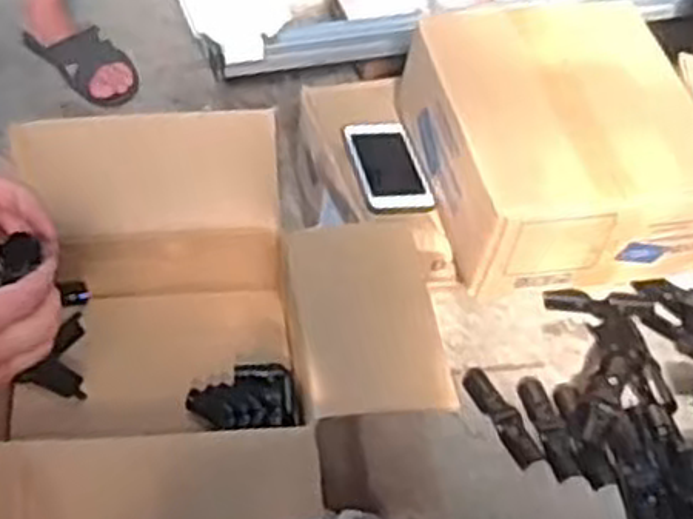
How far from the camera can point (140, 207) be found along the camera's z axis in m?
1.185

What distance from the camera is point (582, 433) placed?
1178mm

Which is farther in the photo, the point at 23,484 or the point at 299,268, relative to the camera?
the point at 299,268

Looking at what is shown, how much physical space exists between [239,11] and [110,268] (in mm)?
442

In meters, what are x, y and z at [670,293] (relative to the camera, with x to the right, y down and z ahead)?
(0.384, 0.041, 1.342)

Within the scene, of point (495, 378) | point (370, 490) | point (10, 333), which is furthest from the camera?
point (495, 378)

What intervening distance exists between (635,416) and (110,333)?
22.64 inches

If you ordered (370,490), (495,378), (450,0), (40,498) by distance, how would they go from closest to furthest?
(40,498), (370,490), (495,378), (450,0)

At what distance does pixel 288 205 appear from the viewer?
1422mm

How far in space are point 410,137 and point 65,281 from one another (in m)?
0.450

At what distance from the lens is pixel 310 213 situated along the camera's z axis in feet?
4.619

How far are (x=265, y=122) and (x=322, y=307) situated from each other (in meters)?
0.227

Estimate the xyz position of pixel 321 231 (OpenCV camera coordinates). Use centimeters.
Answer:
(-2.9, -3.0, 119.4)

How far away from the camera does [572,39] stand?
4.105 feet

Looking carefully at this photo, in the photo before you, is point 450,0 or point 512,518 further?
point 450,0

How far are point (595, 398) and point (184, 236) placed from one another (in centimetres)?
48.2

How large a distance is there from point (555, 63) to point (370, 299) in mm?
351

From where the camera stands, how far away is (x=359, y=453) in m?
1.139

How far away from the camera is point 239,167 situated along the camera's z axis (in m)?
1.190

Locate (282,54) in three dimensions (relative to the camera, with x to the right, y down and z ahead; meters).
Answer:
(-0.085, -0.266, 1.406)

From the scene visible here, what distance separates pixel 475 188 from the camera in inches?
45.32

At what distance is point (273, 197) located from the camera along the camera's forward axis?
118.9 cm

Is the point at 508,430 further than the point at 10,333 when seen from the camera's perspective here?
Yes
